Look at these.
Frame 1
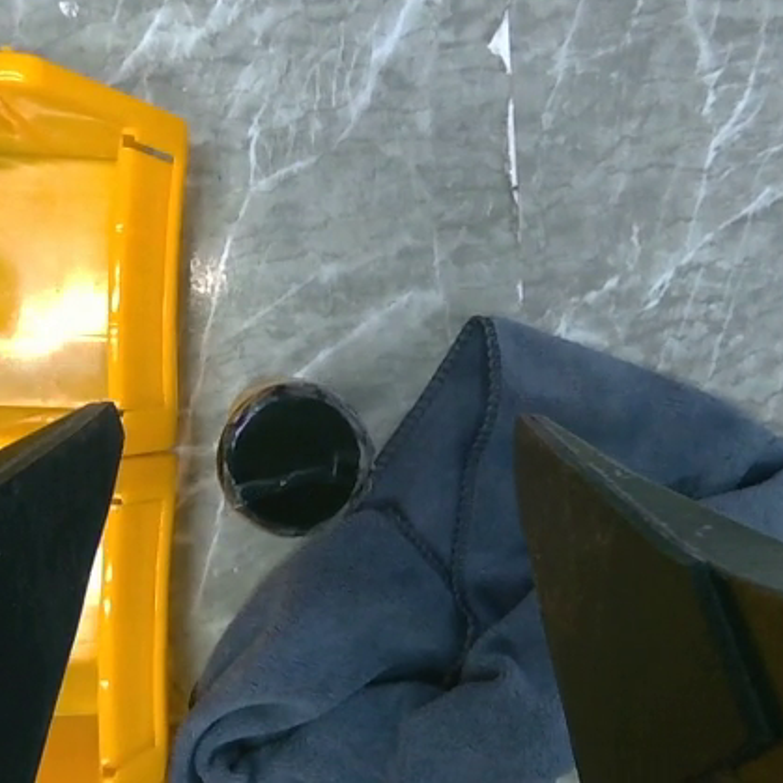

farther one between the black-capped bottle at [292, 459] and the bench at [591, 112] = The bench.
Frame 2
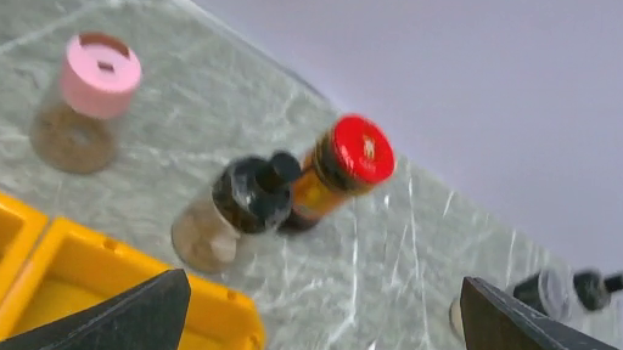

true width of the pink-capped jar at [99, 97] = 53 mm.
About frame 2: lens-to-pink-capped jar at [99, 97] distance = 314 mm.
